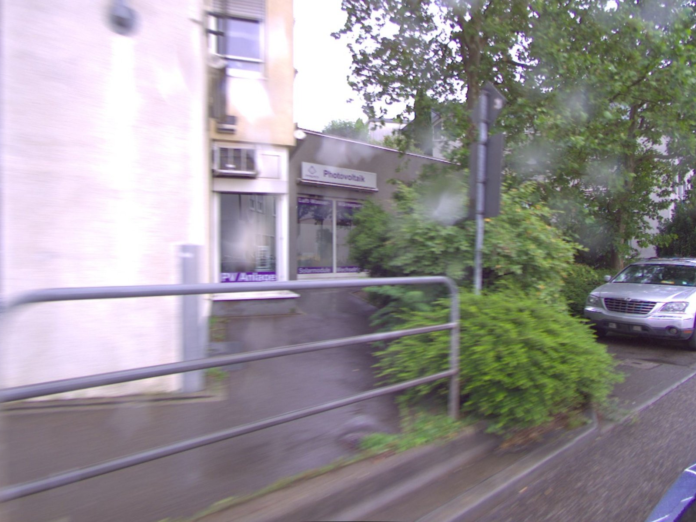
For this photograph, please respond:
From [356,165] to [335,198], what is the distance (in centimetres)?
132

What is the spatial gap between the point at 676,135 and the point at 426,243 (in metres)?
6.32

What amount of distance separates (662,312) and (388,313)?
568 centimetres

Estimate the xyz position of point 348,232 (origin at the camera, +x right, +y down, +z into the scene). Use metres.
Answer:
(0.02, -0.50, 8.06)

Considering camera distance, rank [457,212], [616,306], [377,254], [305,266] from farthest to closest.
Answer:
[305,266] > [616,306] > [377,254] > [457,212]

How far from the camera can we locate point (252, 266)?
8.01m

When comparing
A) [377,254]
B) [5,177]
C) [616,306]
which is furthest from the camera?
[616,306]

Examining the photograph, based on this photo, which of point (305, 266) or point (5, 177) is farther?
point (305, 266)

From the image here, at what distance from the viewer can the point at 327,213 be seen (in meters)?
14.3

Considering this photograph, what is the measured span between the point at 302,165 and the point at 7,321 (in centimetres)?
1044

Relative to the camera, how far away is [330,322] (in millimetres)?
7053

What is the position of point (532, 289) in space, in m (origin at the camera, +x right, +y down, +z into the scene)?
(2.12, 0.31, 4.96)

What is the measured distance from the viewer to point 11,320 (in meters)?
3.43

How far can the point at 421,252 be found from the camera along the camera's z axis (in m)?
4.94

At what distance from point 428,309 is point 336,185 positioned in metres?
9.63

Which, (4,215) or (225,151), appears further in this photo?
(225,151)

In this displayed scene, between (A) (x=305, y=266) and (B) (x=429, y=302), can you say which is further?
(A) (x=305, y=266)

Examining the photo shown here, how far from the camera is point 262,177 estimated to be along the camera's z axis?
25.9 ft

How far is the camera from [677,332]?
7.59 metres

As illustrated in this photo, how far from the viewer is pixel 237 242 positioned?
784 cm

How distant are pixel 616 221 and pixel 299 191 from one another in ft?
32.8

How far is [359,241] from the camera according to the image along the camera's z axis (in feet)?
23.4

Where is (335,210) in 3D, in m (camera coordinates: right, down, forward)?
(-0.41, -1.63, 14.33)
